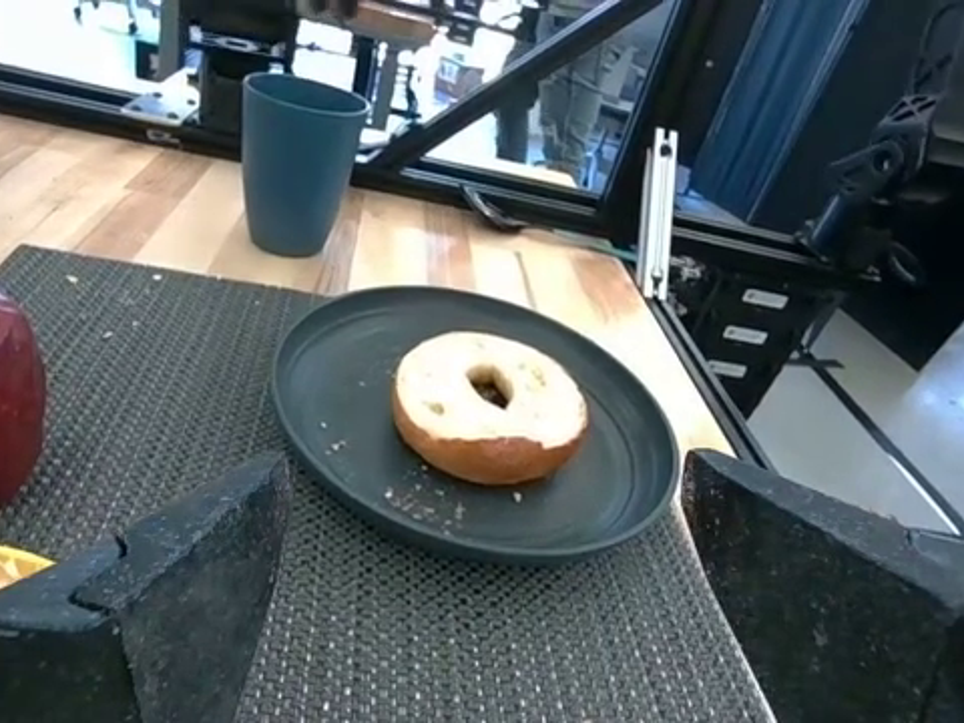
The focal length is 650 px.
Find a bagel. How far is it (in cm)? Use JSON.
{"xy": [499, 440], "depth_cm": 27.8}
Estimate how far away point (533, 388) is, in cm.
32.3
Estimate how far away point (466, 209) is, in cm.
59.7
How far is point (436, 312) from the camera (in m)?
0.38
